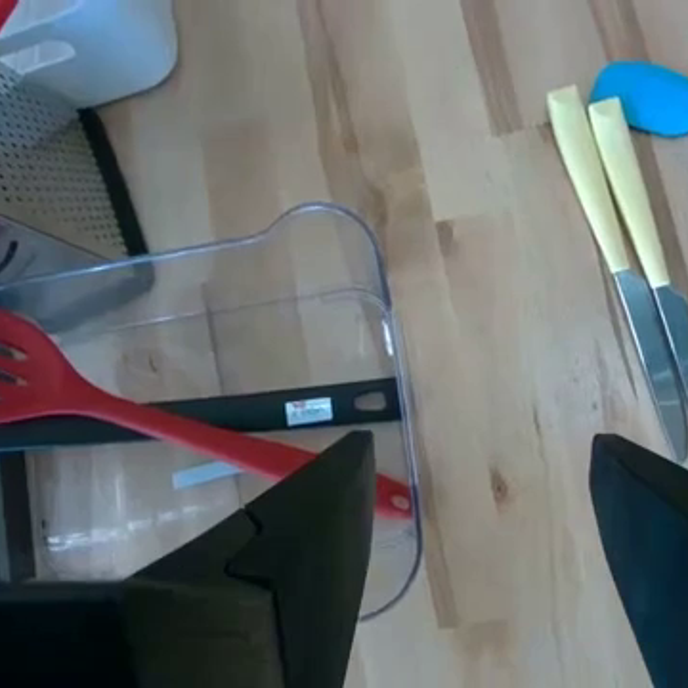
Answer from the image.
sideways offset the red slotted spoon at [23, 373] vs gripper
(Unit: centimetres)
20.9 cm left.
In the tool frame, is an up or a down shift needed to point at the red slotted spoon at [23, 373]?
Down.
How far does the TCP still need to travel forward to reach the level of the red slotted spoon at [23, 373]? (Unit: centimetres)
18.2 cm.
